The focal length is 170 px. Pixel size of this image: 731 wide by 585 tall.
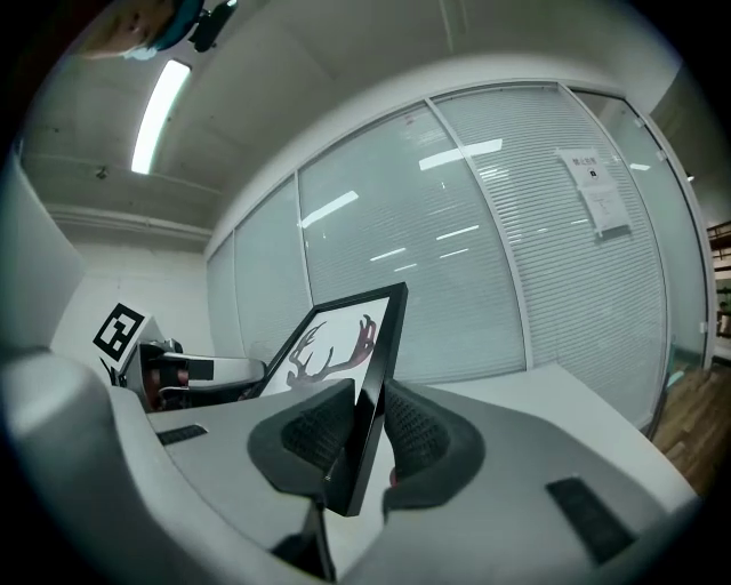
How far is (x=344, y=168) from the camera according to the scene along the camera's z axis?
1.07m

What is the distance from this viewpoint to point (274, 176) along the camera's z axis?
143.2 centimetres

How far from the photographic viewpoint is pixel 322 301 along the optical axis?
1.11 metres

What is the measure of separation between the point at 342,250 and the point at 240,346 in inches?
62.89

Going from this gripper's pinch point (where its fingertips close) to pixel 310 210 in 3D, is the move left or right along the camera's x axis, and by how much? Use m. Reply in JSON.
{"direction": "left", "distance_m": 0.421}

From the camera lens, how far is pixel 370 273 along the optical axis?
959 mm

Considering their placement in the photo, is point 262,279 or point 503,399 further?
point 262,279

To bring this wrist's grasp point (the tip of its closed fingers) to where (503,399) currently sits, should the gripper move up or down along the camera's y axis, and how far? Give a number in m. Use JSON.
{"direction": "down", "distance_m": 0.331}

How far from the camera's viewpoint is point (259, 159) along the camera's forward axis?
1.64 meters

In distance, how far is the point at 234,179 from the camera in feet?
6.39

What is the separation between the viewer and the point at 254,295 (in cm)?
147.5

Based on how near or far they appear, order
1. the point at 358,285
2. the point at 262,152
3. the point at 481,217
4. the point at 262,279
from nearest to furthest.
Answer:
the point at 481,217, the point at 358,285, the point at 262,279, the point at 262,152

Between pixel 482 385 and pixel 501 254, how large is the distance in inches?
23.35

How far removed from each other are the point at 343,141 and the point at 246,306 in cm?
173.9

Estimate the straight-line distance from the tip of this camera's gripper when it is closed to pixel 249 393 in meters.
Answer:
0.13

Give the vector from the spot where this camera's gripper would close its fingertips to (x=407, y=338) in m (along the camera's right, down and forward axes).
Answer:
(0.210, 0.182, 0.752)

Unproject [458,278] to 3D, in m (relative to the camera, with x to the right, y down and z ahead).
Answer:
(0.427, -0.069, 0.758)

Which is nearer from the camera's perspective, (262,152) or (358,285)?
(358,285)

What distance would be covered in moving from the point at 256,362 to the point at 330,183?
130.2 centimetres

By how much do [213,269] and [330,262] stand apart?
7.626ft

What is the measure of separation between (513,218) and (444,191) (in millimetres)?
367

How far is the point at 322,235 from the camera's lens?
112.1 cm

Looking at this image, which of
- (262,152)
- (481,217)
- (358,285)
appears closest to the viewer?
(481,217)

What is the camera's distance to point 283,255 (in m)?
1.29

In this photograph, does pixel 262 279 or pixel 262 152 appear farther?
pixel 262 152

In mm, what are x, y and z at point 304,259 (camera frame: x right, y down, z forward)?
(-447, -234, 1176)

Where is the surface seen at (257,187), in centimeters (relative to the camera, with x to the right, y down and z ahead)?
(-122.8, -117.4, 157.2)
